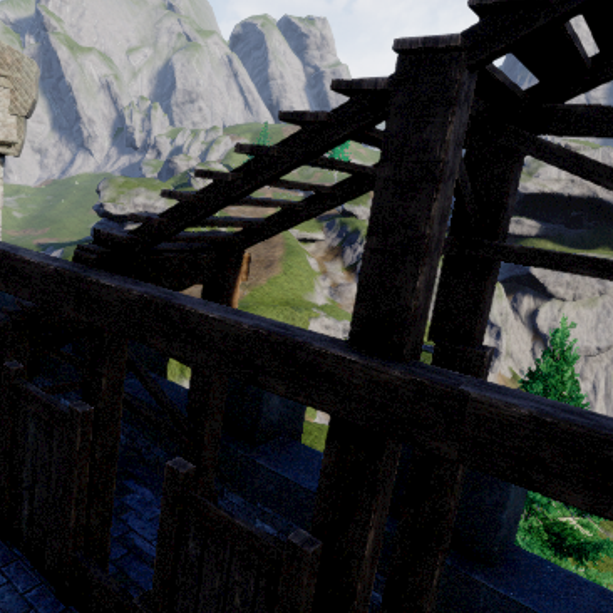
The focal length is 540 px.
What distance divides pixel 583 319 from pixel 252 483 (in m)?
72.9

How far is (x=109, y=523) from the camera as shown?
16.9ft

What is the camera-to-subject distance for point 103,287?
12.8 ft

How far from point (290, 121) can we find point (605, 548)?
15.4 metres

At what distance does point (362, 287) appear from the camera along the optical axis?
126 inches

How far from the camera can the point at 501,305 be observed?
66.4m

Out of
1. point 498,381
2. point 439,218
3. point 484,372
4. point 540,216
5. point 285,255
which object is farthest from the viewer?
point 540,216

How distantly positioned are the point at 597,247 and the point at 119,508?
261 ft

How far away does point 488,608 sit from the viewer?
5.64 m

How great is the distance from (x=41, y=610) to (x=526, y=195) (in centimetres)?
7584

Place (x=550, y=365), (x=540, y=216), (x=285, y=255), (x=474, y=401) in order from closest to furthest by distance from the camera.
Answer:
(x=474, y=401), (x=550, y=365), (x=285, y=255), (x=540, y=216)

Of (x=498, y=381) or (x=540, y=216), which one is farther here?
(x=540, y=216)

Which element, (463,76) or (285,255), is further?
(285,255)

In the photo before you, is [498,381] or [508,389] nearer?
[508,389]

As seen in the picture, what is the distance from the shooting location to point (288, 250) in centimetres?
5596

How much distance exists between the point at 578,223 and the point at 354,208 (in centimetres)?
2946

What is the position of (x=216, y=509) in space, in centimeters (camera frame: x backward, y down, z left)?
(-322, 121, 55)

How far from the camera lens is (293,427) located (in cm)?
812

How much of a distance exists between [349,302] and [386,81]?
51.6 metres

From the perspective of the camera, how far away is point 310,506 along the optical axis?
21.7ft

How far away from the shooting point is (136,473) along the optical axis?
26.2 feet

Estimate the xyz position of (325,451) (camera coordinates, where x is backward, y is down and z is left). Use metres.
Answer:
(-3.38, 0.88, -0.10)

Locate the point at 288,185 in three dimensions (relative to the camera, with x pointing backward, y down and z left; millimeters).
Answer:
(-4100, -935, 152)
